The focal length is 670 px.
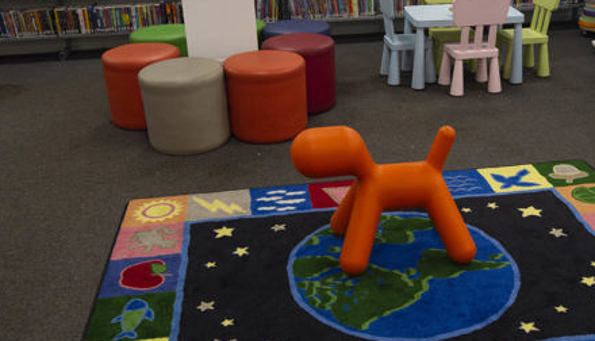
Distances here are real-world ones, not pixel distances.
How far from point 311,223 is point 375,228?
580mm

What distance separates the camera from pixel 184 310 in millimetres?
2969

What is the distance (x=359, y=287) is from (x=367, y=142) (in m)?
1.66

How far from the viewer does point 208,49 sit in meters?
4.90

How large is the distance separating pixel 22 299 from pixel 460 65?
3.57 metres

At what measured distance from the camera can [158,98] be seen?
14.2ft

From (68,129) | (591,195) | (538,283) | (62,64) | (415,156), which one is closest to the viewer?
(538,283)

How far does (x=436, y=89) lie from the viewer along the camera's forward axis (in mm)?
5449

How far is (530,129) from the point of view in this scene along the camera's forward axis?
459cm

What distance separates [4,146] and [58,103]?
879mm

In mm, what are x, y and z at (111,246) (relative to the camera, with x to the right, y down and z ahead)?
(-925, 381, 3509)

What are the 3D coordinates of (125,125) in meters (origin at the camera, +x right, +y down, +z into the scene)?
(-1.22, -0.33, 4.96)

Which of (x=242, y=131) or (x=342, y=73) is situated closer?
(x=242, y=131)

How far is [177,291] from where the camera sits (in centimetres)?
310

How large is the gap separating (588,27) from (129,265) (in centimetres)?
531

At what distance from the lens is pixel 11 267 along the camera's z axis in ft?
11.2

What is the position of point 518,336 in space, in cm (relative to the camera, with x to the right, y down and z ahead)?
(88, 66, 263)

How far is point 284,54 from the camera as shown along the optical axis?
4.68 metres

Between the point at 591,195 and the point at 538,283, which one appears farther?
the point at 591,195

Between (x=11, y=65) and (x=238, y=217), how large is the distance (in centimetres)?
416

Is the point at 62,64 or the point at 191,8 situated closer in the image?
the point at 191,8

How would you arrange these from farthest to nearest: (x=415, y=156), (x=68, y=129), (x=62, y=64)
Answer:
(x=62, y=64) > (x=68, y=129) > (x=415, y=156)

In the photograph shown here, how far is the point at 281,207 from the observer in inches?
147
